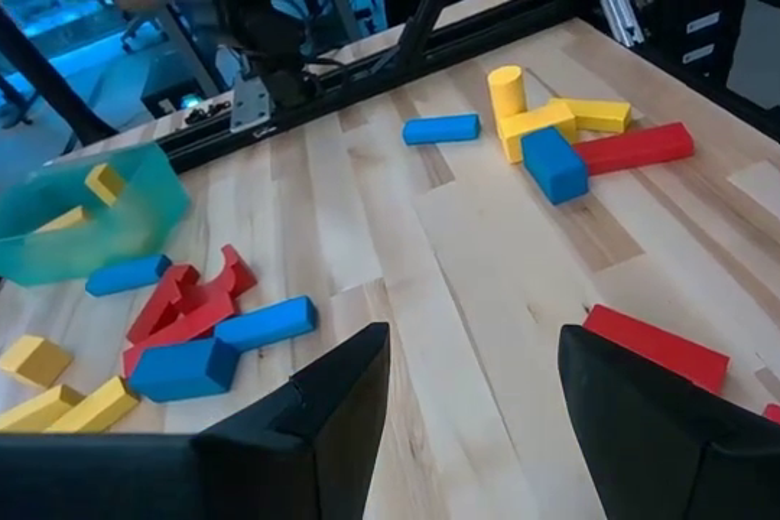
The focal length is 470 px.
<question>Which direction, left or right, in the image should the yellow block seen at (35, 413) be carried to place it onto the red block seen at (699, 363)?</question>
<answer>right</answer>
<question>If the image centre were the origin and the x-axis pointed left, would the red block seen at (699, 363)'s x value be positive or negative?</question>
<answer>negative</answer>
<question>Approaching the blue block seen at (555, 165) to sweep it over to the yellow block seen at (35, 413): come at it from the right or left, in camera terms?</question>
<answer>right</answer>
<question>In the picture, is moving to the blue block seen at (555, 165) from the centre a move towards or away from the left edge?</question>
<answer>away from</answer>
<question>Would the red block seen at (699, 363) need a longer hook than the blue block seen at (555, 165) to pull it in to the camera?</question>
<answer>no</answer>
